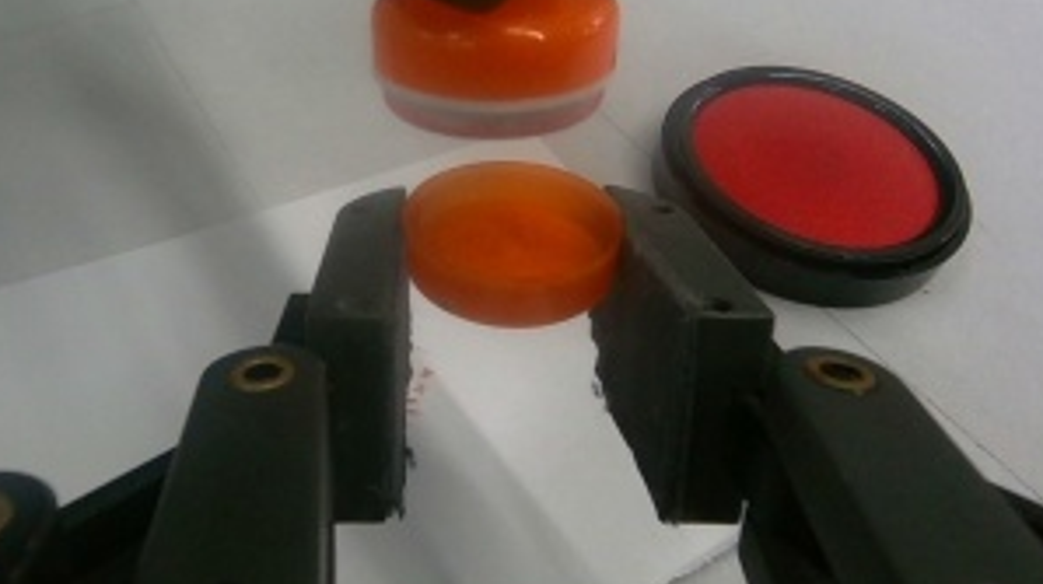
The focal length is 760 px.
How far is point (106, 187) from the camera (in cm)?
17.8
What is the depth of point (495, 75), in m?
0.07
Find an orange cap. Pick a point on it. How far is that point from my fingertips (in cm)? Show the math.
Where the fingertips would meet: at (496, 253), depth ≈ 11.2 cm
Orange cap: at (512, 222), depth ≈ 8.1 cm
Forward = object depth - fingertip depth = 8.1 - 11.2 = -3.1 cm
Right of the fingertips ≈ -0.1 cm
Down from the fingertips ≈ -0.5 cm
Straight-line distance = √(forward² + right² + down²) = √((-3.1)² + (-0.1)² + (-0.5)²) = 3.1 cm
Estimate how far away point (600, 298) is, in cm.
7.8
